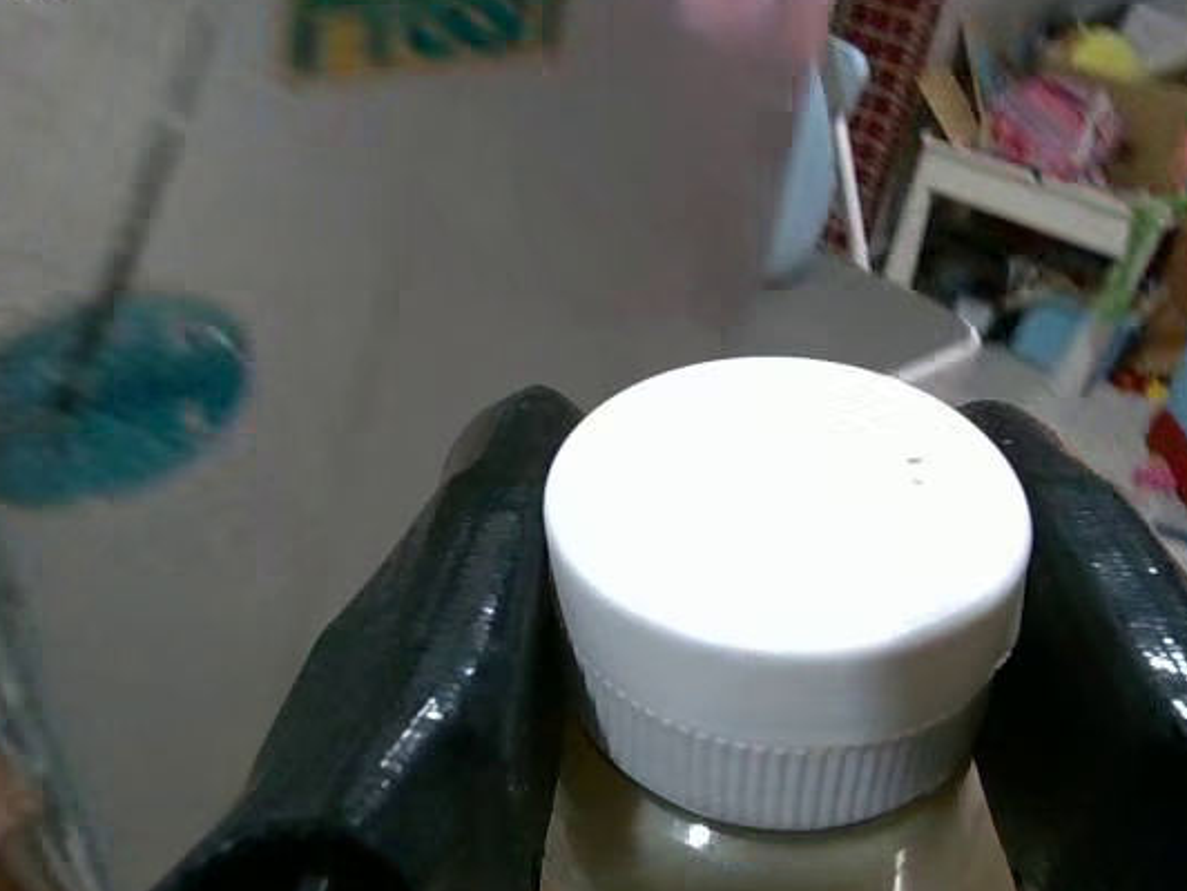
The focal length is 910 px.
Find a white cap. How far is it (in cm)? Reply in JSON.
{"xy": [790, 543], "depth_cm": 6.1}
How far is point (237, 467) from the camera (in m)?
0.322
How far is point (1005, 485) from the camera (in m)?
0.066
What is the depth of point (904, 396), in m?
0.074
